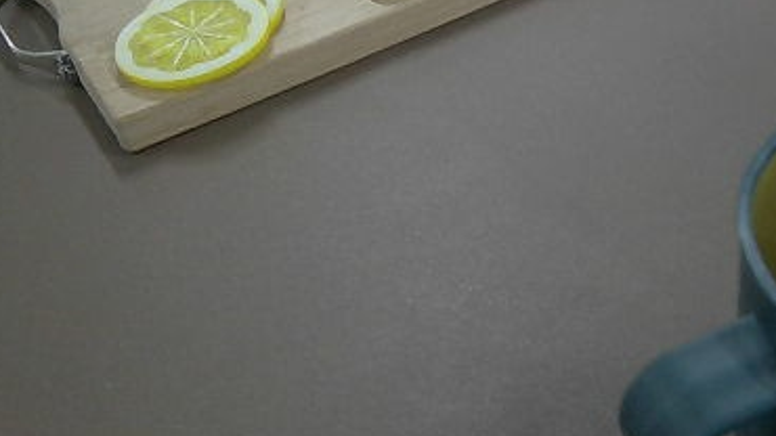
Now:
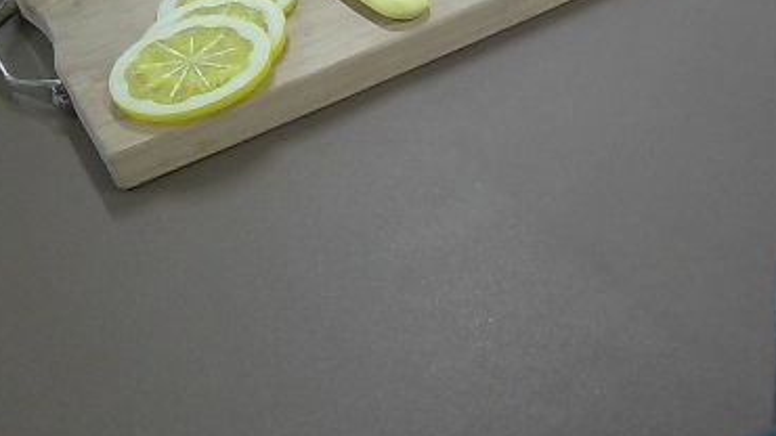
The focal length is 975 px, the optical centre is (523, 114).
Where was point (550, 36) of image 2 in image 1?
[534, 10]
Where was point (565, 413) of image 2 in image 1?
[550, 348]
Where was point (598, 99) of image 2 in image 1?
[580, 68]
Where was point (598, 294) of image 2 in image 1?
[581, 243]
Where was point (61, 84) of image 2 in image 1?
[67, 55]
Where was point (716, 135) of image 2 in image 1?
[691, 100]
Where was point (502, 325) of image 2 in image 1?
[491, 271]
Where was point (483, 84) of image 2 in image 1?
[471, 55]
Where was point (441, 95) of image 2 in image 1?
[431, 65]
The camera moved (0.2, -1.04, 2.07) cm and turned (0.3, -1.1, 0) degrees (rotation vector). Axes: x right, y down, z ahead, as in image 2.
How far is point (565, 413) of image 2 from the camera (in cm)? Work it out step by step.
In image 1: (550, 348)
Lens distortion: small
Corrected for the turn = (550, 348) rotated by (-0.3, 1.1, 0) degrees = (569, 354)
Shift in y = 354 - 413 = -59 px
Pixels from centre = 354 - 114 = 240 px
Depth = (focal length * move down - pixels from centre * move ahead) / shift = (975 * (-1.04) - 240 * 2.07) / (-59) = (-1014 - 496.8) / (-59) = -1510.8 / (-59) = 25.6 cm
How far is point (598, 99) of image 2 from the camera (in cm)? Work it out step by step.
In image 1: (580, 68)
Lens distortion: small
Corrected for the turn = (580, 68) rotated by (-0.3, 1.1, 0) degrees = (599, 73)
Shift in y = 73 - 99 = -26 px
Pixels from centre = 73 - 114 = -41 px
Depth = (focal length * move down - pixels from centre * move ahead) / shift = (975 * (-1.04) - (-41) * 2.07) / (-26) = (-1014 - (-84.87)) / (-26) = -929.13 / (-26) = 35.7 cm
